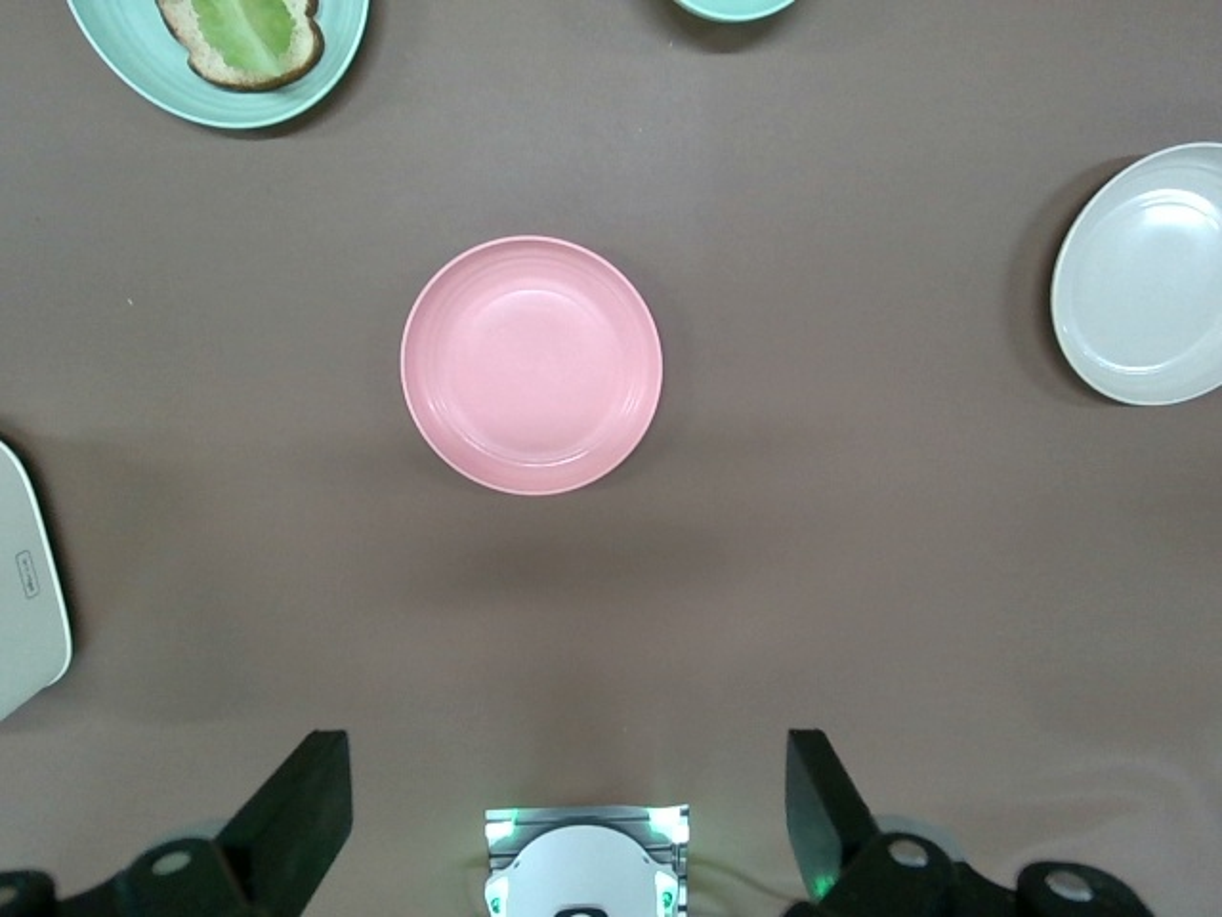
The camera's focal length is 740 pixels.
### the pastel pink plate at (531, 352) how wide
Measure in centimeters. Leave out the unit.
19.7

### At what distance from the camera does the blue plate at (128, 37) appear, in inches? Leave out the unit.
19.5

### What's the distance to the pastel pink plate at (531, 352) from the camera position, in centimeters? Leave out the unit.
58.3

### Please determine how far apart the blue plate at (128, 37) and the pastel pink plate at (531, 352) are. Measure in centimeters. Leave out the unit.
34.1

